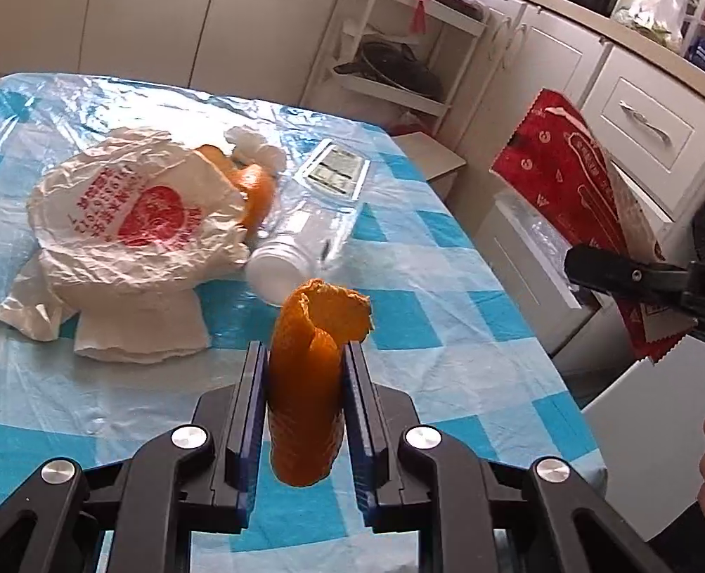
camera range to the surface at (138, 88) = 39 cm
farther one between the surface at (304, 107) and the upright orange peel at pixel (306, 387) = the surface at (304, 107)
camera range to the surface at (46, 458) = 14 cm
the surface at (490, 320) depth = 34 cm
